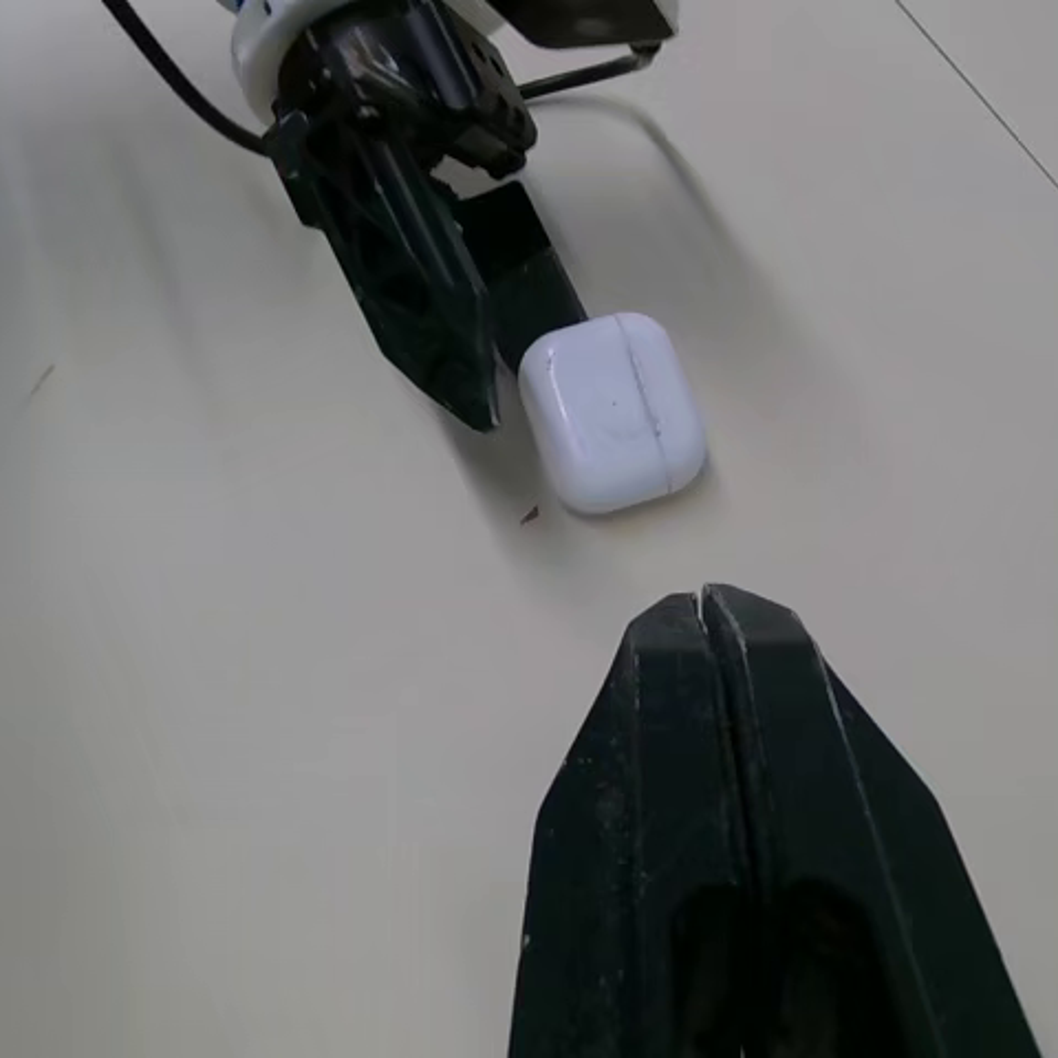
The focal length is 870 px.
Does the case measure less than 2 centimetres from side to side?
no
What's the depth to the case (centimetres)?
23.2 centimetres
